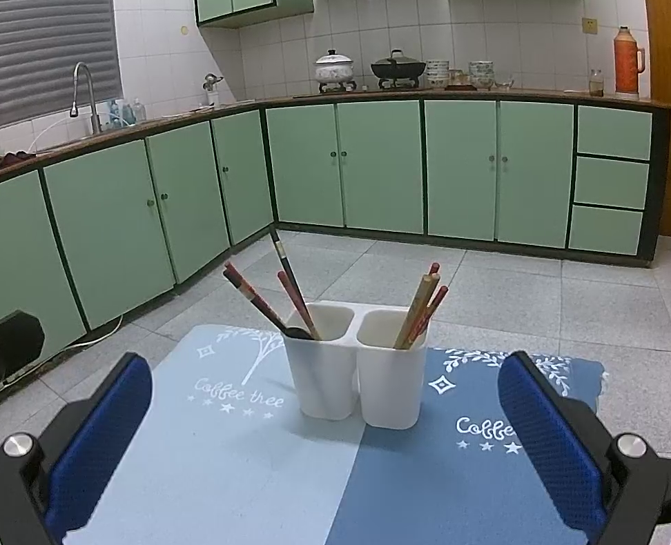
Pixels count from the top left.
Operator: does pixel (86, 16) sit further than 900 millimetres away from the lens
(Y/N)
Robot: Y
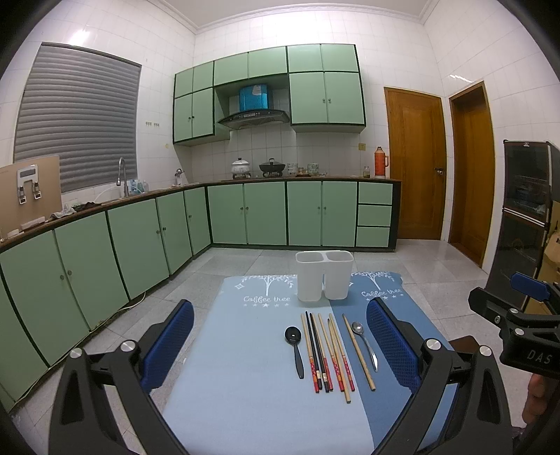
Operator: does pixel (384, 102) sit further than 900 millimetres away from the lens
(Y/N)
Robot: Y
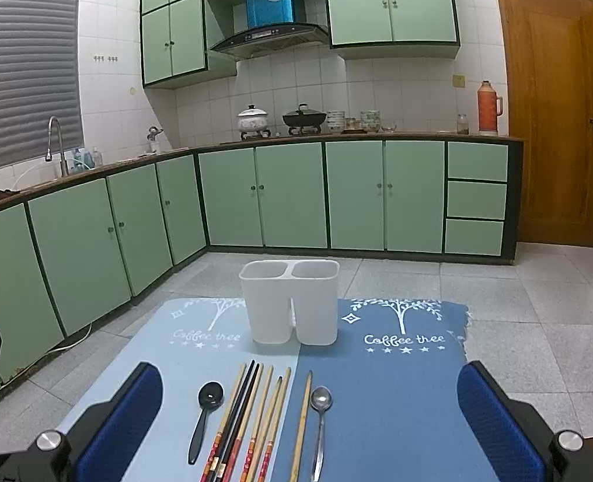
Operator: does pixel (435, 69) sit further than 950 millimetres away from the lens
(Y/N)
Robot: Y
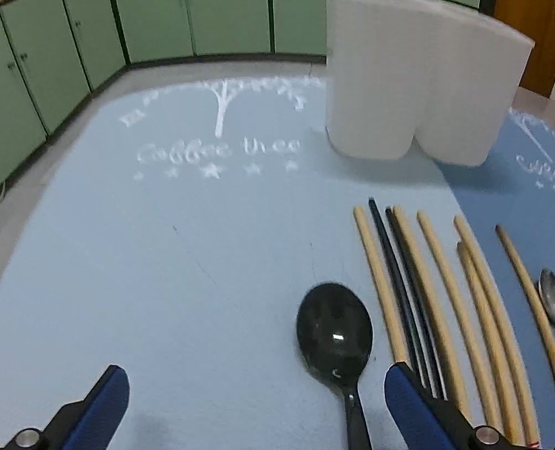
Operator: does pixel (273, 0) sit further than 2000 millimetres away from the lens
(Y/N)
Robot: N
